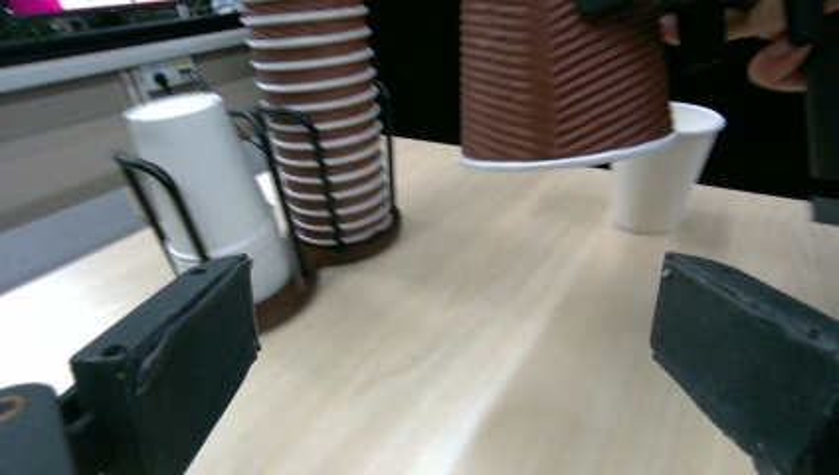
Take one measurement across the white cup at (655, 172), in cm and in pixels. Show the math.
Actual span ≈ 10.8 cm
Edge pixels: (628, 231), (686, 105)
Span in the image = √((686 − 628)² + (231 − 105)²) = 139 px
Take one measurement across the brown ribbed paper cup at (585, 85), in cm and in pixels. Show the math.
Actual span ≈ 7.6 cm
Edge pixels: (462, 85), (667, 85)
Span in the image = 667 − 462 = 205 px
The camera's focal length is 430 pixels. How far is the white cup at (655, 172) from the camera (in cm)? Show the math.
Distance from the camera = focal length × actual span ÷ span in the image = 430 × 10.8 ÷ 139 = 33.4 cm
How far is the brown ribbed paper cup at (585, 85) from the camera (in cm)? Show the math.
Distance from the camera = focal length × actual span ÷ span in the image = 430 × 7.6 ÷ 205 = 15.9 cm
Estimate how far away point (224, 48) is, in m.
1.512
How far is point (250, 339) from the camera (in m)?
0.091
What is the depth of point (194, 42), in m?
1.346
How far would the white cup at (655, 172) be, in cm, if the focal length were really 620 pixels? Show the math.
Distance from the camera = focal length × actual span ÷ span in the image = 620 × 10.8 ÷ 139 = 48.2 cm
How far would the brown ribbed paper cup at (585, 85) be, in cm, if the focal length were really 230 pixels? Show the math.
Distance from the camera = focal length × actual span ÷ span in the image = 230 × 7.6 ÷ 205 = 8.5 cm
